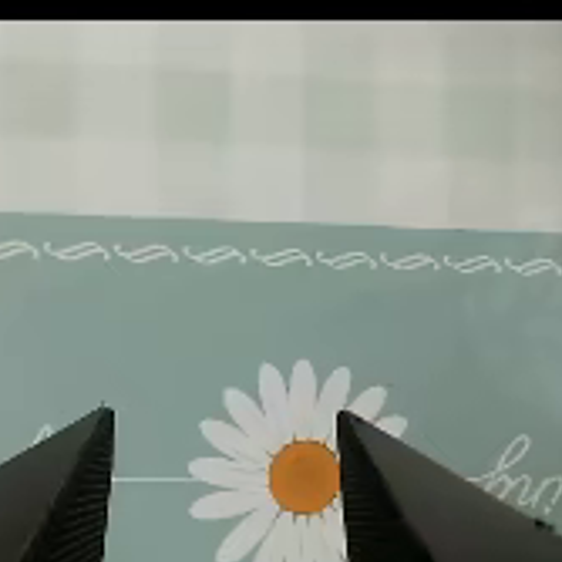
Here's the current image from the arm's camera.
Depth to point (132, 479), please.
Close to 39.4 centimetres.
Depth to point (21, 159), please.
Close to 40.4 centimetres.
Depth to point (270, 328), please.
Close to 41.7 centimetres.
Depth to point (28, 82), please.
Close to 40.9 centimetres.
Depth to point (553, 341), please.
Close to 44.7 centimetres.
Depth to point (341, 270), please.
Close to 42.8 centimetres.
